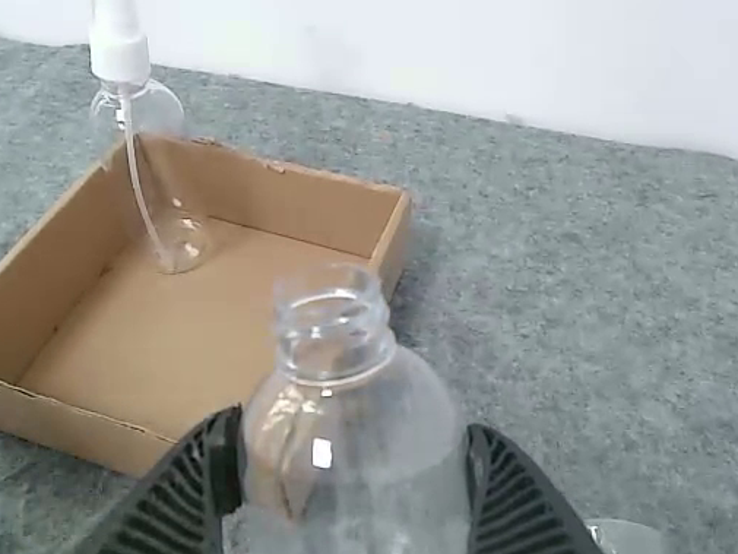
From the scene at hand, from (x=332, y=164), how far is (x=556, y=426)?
0.855 ft

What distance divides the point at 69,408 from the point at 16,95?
0.388 metres

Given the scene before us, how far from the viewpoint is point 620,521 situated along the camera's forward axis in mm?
307

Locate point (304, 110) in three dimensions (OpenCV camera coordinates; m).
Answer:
(-0.053, -0.137, 0.551)

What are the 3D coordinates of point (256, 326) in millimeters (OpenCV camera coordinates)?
(-67, 29, 390)

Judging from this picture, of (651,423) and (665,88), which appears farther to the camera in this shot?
(665,88)

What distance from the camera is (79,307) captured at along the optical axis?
1.293 ft

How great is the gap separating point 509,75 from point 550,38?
0.042 m

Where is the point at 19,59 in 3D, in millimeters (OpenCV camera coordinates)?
(-312, -194, 604)

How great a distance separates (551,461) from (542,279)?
133 millimetres

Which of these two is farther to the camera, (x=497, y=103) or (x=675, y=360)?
(x=497, y=103)

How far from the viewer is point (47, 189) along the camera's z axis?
1.574ft

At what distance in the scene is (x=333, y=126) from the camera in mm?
540

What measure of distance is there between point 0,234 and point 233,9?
25.1cm

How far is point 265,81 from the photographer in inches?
23.19

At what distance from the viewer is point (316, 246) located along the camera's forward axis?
16.88 inches

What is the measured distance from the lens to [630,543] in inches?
11.79

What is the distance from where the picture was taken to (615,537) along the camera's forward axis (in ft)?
0.985

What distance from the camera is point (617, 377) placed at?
0.371 m

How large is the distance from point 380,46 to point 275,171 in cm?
19.2

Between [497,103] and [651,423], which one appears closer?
[651,423]
